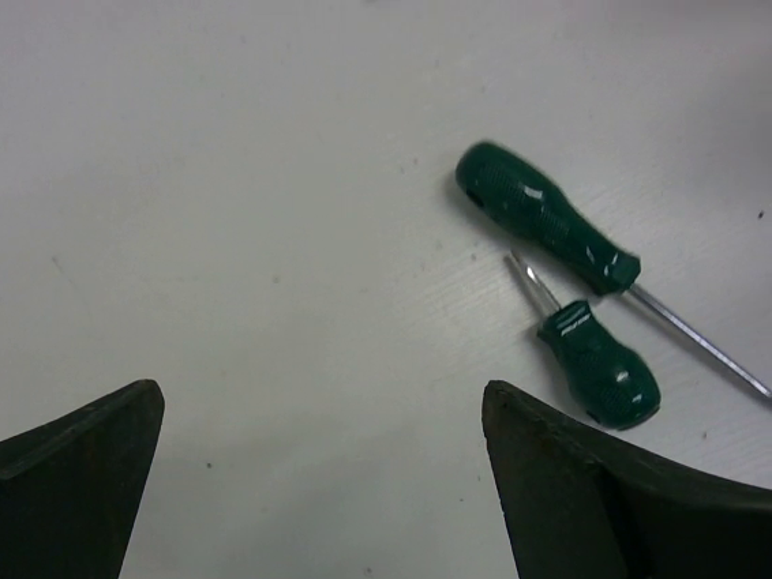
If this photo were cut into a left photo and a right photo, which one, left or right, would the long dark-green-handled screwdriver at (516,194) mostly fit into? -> Right.
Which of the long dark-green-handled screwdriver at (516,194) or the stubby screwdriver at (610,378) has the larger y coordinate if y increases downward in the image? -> The stubby screwdriver.
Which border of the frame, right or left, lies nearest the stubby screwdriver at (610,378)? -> Right.
